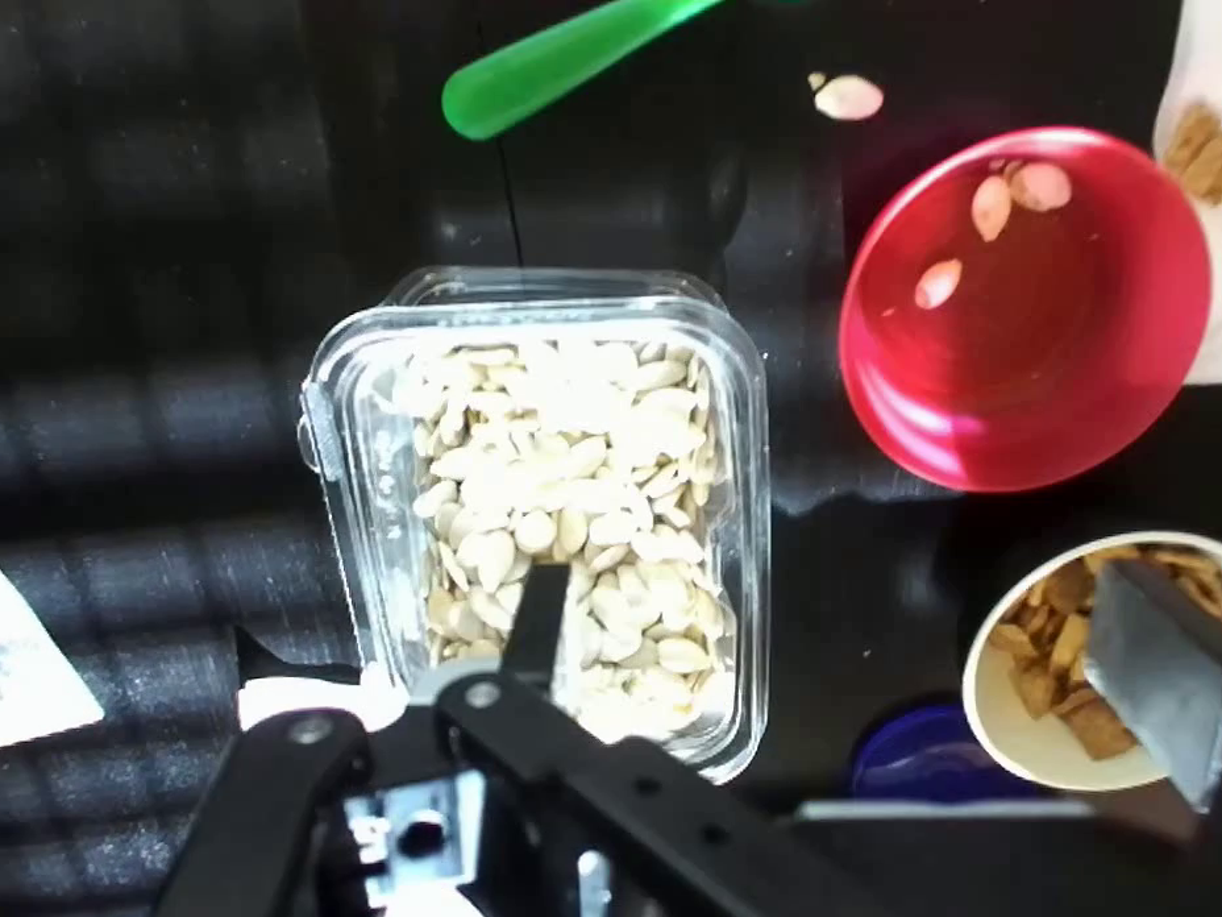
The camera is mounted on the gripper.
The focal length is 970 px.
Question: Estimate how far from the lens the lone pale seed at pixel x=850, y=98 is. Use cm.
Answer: ~32.4 cm.

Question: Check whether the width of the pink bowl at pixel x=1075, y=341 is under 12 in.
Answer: Yes.

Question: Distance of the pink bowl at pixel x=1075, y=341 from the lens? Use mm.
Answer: ~359 mm.

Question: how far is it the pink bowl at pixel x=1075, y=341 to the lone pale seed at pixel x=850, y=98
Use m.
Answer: ~0.124 m.

